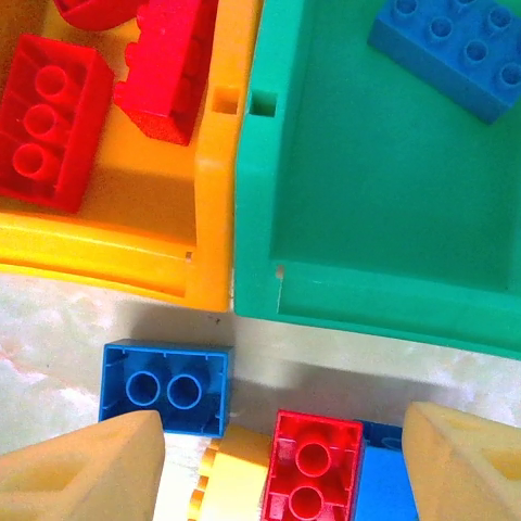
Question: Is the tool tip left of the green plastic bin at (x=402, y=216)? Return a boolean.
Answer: True

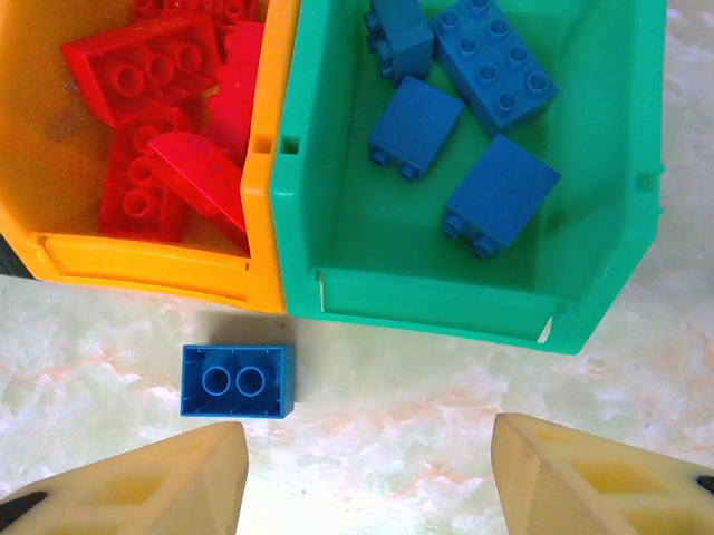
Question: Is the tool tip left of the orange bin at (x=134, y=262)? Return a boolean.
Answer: False

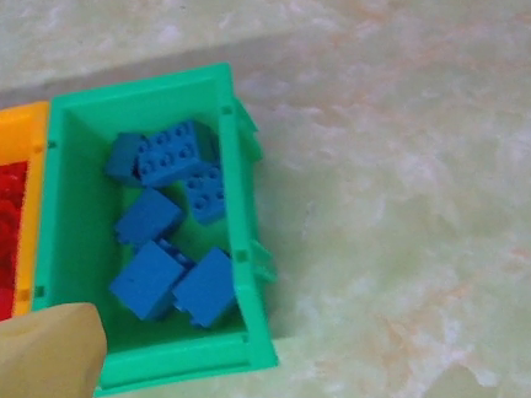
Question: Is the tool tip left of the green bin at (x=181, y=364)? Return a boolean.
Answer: False

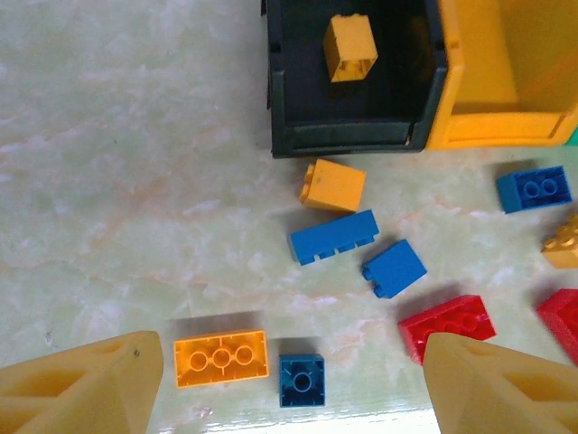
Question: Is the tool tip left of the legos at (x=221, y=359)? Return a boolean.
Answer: False

